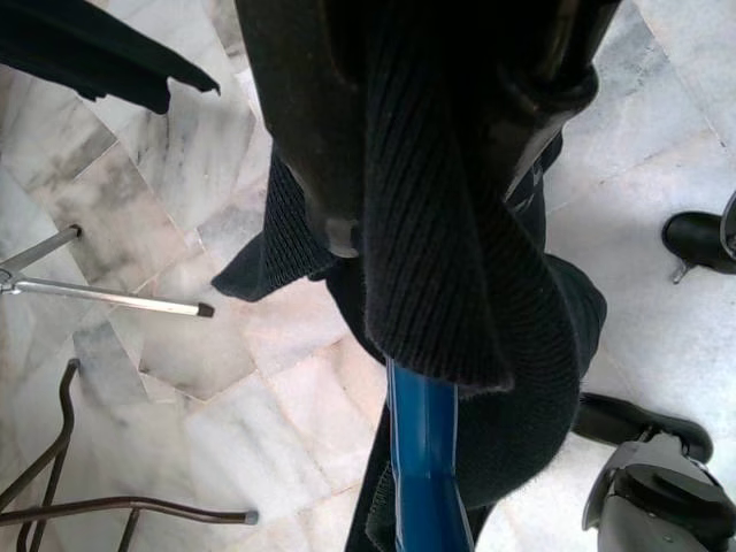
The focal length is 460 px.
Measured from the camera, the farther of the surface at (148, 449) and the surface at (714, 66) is the surface at (148, 449).
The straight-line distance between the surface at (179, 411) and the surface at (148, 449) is 14 cm.
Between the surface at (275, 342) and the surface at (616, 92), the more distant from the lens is the surface at (275, 342).
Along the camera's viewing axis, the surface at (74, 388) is 111 cm out.
